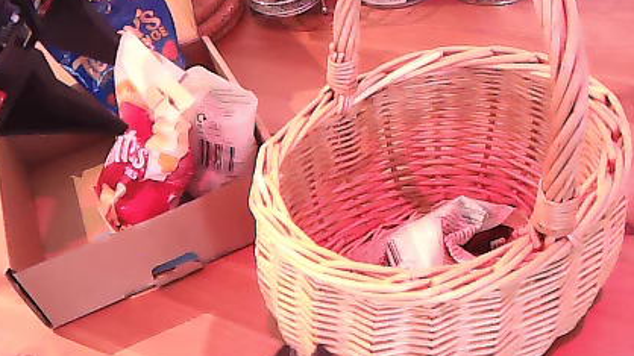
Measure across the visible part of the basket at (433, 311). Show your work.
Actual span ≈ 18.6 cm
Opposite edges: (322, 89), (626, 217)
Span in pixels = √((626 - 322)² + (217 - 89)²) = 330 px
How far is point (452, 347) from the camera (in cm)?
35.7
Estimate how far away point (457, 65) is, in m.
0.430
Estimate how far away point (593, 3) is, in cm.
64.2
